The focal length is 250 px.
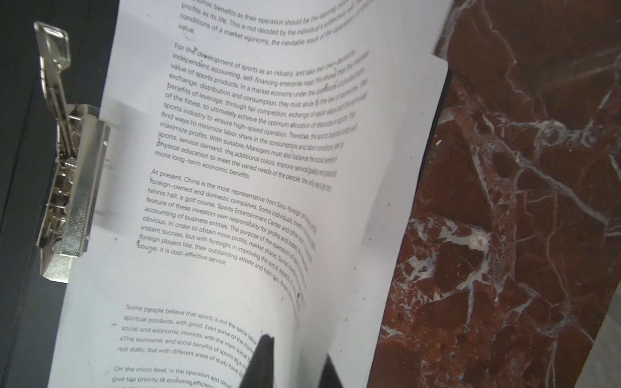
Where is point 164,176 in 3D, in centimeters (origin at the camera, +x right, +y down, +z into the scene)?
(-9.2, -1.0, 14.8)

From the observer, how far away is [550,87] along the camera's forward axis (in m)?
0.233

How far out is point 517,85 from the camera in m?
0.223

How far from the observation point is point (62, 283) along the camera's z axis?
0.135 meters

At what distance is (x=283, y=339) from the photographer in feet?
0.573

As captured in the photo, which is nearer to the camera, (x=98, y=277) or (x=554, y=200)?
(x=98, y=277)

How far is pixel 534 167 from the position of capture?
9.20 inches

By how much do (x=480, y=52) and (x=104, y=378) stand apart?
0.346 m

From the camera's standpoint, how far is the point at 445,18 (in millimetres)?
201

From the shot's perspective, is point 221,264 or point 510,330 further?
point 510,330

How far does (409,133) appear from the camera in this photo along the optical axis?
195 mm

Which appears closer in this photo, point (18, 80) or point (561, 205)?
point (18, 80)

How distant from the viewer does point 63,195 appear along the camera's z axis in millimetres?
129

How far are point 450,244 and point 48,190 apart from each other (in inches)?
11.15

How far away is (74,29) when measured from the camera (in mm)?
133

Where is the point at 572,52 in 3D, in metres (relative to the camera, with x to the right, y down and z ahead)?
(0.219, -0.111, 0.237)

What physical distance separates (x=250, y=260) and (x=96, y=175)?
0.099m

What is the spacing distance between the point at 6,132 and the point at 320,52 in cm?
19.2

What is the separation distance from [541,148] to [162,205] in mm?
305

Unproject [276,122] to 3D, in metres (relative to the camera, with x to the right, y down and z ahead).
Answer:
(-0.024, -0.044, 0.166)

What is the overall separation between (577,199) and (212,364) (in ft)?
1.109
